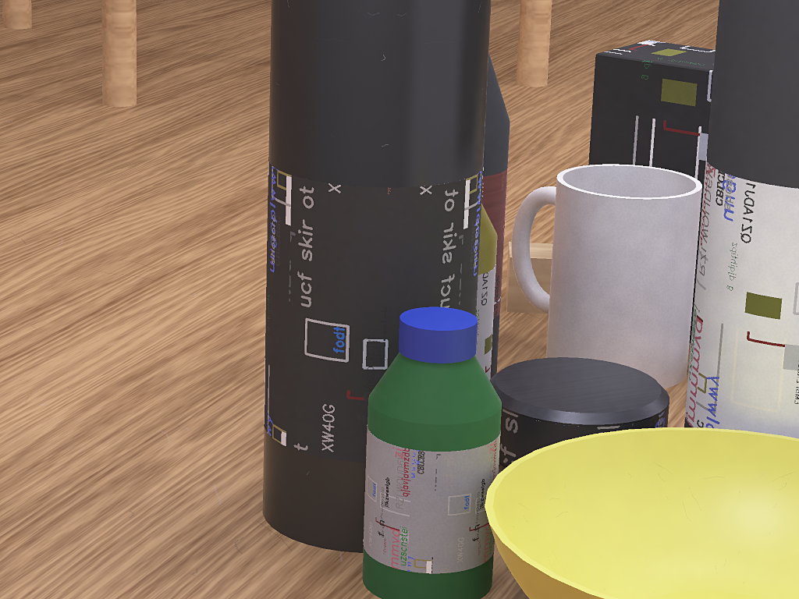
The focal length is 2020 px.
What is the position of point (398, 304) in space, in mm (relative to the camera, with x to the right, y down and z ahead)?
(0, 2, 802)

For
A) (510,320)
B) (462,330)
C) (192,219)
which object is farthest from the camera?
(192,219)

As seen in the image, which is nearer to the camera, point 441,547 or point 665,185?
point 441,547

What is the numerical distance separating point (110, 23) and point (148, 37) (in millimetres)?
339

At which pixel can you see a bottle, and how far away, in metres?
(431, 464), 0.767 metres

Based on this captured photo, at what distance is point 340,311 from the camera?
80.3 centimetres

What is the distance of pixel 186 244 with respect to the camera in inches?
49.94

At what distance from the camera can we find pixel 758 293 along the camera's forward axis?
2.716 feet

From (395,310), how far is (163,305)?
0.368 m

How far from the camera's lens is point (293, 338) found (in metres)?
0.818

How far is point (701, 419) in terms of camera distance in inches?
34.03

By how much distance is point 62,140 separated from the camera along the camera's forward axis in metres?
1.532

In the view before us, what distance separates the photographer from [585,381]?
0.941 meters

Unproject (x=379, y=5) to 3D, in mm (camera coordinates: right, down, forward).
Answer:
(-8, -112, 766)

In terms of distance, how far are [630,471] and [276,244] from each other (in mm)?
172

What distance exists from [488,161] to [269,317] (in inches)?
7.50

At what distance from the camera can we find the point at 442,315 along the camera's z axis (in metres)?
0.781

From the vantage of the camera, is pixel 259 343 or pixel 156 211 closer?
pixel 259 343
